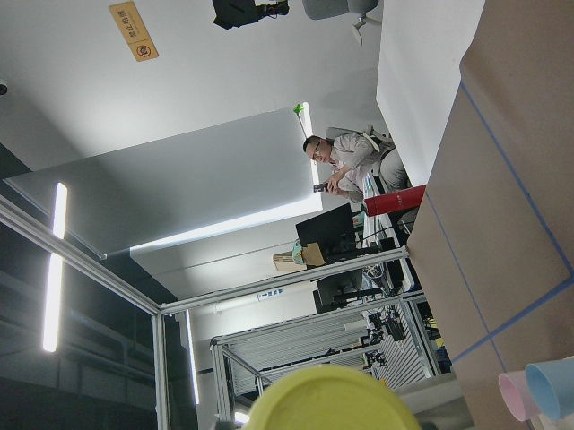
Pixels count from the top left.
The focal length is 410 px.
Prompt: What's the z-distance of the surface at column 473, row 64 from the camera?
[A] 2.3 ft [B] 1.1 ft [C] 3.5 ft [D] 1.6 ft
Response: [A]

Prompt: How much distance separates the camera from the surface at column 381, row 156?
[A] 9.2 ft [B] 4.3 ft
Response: [A]

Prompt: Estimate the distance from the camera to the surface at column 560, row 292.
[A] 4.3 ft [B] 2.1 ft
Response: [B]

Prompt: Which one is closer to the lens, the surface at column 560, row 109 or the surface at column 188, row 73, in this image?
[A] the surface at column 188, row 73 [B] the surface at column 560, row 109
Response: [B]

